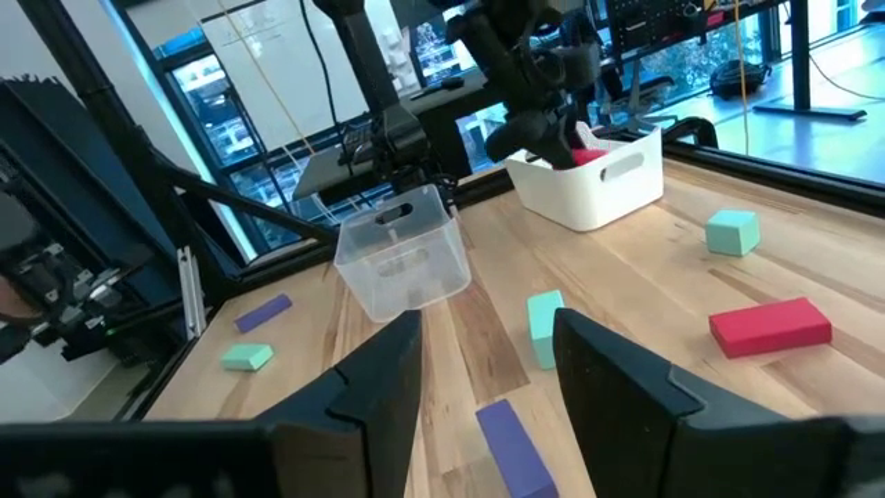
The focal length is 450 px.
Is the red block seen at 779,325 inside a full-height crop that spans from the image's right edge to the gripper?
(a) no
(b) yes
(b)
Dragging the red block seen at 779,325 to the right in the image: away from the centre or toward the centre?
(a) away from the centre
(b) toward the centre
(a)
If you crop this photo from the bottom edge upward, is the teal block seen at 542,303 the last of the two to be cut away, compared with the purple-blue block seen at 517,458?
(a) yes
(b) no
(a)
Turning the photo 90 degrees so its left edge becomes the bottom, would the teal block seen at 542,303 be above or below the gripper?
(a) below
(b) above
(b)
